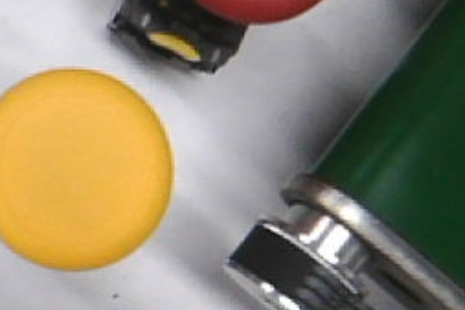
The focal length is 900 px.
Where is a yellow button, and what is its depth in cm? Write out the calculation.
Location: (72, 156)
Endpoints: (72, 70), (72, 268)
Size in pixels = 268 - 70 = 198 px
Actual size: about 3.7 cm
Distance from the camera = focal length * actual size / size in pixels = 900 * 3.7 / 198 = 16.8 cm
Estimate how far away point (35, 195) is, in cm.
17.0
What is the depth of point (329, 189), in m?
0.19
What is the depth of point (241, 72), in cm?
25.2
